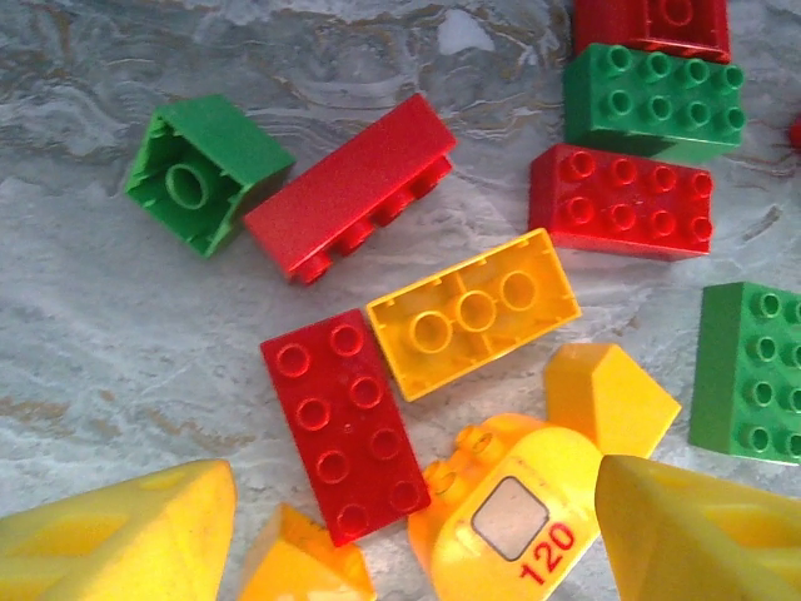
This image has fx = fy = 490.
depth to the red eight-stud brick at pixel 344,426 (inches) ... 5.6
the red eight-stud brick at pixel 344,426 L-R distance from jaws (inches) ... left: 0.8
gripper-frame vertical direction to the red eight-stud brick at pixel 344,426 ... down
